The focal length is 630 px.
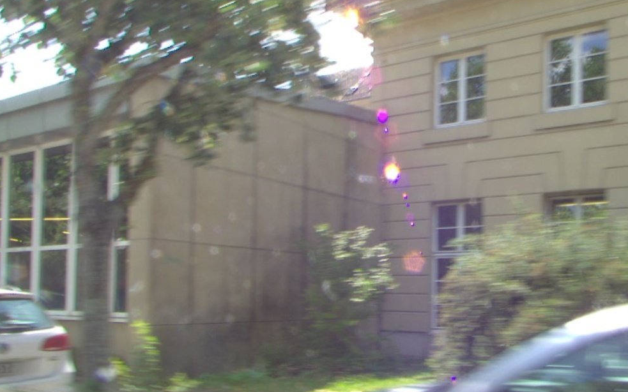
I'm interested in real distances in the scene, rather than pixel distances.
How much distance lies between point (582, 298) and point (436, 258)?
24.4 ft

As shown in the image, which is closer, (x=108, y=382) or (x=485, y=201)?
(x=108, y=382)

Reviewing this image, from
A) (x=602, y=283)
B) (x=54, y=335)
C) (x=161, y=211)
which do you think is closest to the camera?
(x=602, y=283)

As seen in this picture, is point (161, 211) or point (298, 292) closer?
point (161, 211)

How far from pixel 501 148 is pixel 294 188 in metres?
4.32

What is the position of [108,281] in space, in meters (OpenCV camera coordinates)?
(-1.66, 0.70, 5.48)

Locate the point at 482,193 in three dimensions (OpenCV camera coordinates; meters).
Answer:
(3.52, -0.08, 12.90)

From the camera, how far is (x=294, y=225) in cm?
1222

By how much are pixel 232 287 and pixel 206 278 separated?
55 centimetres

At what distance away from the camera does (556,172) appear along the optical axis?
11921mm

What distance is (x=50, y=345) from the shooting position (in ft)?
22.5

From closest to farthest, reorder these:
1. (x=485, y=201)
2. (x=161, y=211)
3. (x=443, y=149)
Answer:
(x=161, y=211), (x=485, y=201), (x=443, y=149)

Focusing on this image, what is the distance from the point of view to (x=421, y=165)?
1401cm

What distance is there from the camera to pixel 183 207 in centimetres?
1033

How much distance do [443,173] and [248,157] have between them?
14.7 feet

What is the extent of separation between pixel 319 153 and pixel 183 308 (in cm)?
430

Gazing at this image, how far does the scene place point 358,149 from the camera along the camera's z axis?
13.9 metres

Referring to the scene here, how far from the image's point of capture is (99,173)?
5.63m

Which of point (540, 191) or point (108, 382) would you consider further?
point (540, 191)

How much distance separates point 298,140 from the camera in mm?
12477

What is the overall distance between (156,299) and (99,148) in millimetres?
4368

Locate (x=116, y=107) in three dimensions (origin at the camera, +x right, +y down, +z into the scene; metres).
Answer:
(-1.52, -0.65, 5.45)

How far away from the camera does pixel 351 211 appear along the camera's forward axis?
13584mm
